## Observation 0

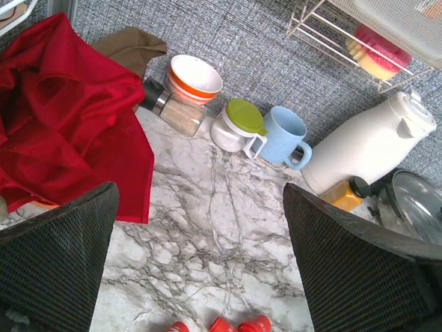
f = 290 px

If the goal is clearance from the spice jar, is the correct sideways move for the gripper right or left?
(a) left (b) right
a
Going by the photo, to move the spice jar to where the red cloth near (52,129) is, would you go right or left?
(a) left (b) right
a
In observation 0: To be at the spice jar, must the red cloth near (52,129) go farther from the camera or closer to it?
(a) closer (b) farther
b
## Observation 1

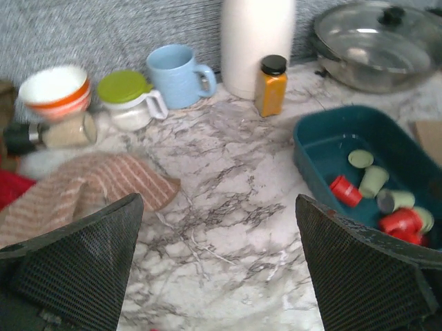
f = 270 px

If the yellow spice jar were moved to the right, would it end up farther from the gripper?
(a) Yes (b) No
a
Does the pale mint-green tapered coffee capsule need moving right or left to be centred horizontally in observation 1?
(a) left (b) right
a
